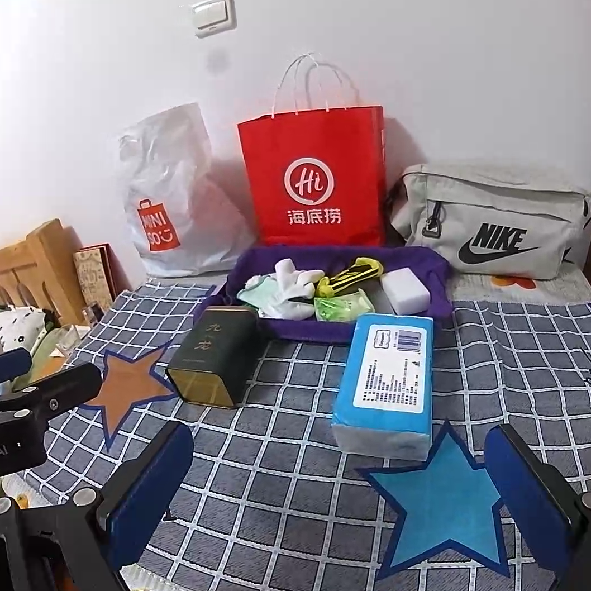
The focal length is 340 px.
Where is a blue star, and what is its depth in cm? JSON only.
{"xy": [445, 501], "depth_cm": 27.3}
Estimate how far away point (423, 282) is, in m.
0.52
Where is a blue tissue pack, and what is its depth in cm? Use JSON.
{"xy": [383, 403], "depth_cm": 30.4}
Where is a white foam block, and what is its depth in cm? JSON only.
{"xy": [408, 297], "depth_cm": 46.7}
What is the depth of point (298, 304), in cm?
48.0
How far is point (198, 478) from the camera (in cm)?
30.9
